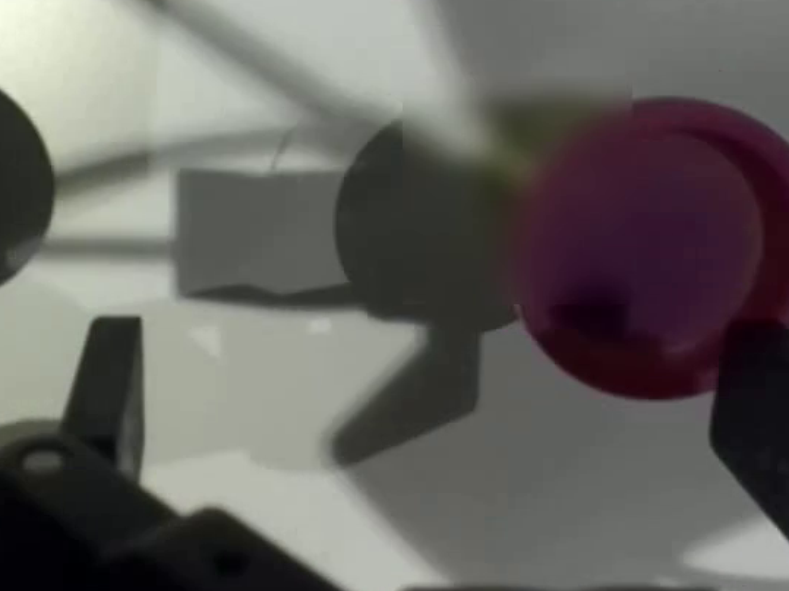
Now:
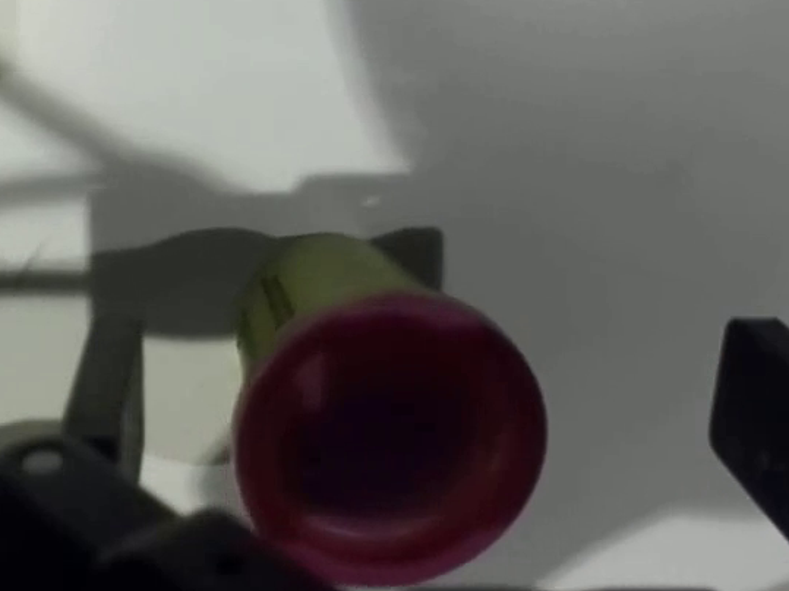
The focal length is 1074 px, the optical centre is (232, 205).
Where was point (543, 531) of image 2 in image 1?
out of view
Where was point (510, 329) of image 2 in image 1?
hidden
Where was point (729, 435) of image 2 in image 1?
on the gripper
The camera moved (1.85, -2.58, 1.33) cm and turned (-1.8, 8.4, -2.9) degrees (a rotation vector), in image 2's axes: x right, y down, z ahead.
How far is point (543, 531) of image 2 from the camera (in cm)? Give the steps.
Match in image 1: out of view, so can't triangulate
Depth ≈ 24.8 cm
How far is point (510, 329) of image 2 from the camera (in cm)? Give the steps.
Match in image 1: hidden, so can't triangulate
Depth ≈ 23.1 cm
